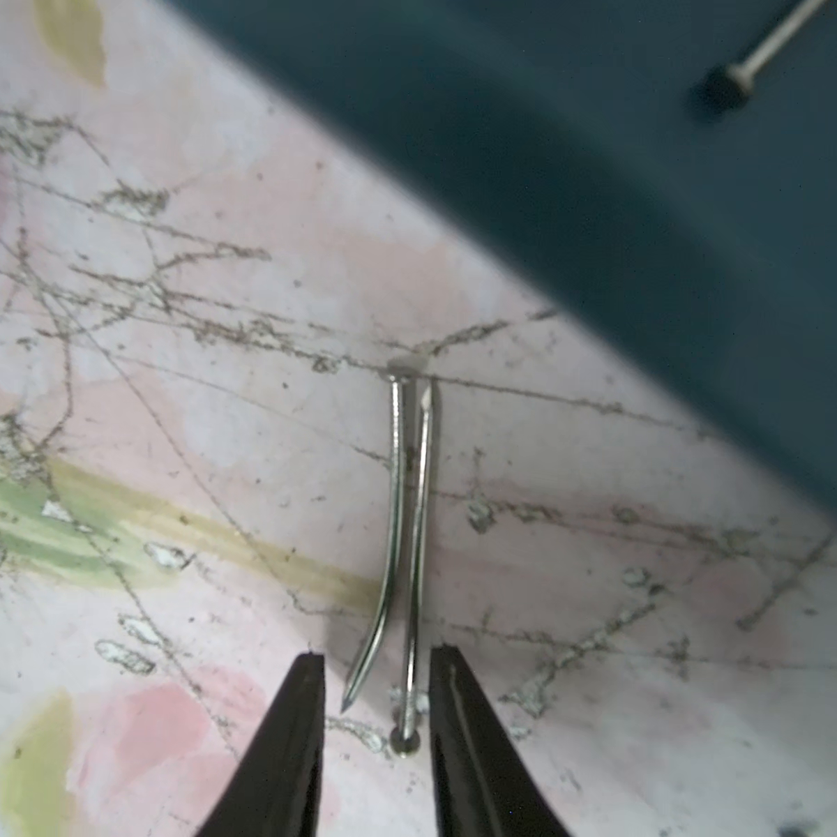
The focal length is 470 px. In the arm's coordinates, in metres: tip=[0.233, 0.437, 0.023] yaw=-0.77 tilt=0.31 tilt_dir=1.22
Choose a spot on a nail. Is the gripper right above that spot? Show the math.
Nail: at (729, 85)
Where the gripper would land: (379, 652)
Gap right in the image ≈ 0.052 m
Gap up in the image ≈ 0.098 m
Image right, in the arm's axes = (cos(yaw), sin(yaw)) = (cos(-0.77), sin(-0.77)) = (0.718, -0.696)
Image up, in the arm's axes = (-sin(yaw), cos(yaw)) = (0.696, 0.718)
Move = gap right · image right + gap up · image up = 0.052 · (0.718, -0.696) + 0.098 · (0.696, 0.718) = (0.106, 0.034) m
Target = tip + move = (0.233, 0.437) + (0.106, 0.034) = (0.339, 0.471) m
Distance to move = √(0.106² + 0.034²) = 0.111 m
Lined up (within 0.02 m)? 0.111 ≥ 0.02, so no
